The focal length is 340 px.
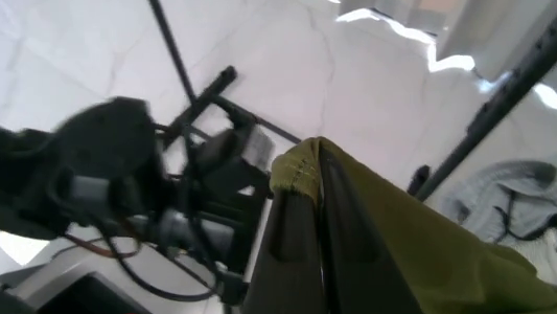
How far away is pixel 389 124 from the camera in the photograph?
43.29 inches

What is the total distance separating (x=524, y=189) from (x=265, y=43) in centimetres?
102.9

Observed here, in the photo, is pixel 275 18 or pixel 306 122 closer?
pixel 306 122

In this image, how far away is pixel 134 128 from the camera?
23.8cm

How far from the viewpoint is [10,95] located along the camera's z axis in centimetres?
120.5

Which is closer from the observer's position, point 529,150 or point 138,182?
point 138,182

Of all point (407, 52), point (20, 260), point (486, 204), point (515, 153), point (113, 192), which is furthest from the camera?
point (407, 52)

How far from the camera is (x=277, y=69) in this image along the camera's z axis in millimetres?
1223

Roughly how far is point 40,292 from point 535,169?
81.1cm

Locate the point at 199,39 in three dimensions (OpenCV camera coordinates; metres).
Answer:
(-0.301, -0.446, 1.309)

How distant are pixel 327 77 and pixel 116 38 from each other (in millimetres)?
829

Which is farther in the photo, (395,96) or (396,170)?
(395,96)

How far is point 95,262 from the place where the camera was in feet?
2.12

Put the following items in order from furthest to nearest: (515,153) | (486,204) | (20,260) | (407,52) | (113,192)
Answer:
(407,52) → (515,153) → (20,260) → (486,204) → (113,192)

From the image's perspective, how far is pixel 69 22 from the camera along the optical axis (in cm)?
138.9

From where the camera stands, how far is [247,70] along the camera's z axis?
122.4 centimetres

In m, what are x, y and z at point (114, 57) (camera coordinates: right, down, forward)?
(-0.613, -0.373, 1.287)

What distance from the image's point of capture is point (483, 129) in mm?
513

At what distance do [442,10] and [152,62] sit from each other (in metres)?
1.04

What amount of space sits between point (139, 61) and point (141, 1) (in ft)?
1.09

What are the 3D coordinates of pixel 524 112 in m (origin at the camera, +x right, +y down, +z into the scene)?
(0.808, -0.146, 1.108)

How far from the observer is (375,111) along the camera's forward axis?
1.12 m

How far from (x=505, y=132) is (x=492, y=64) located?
22.7cm
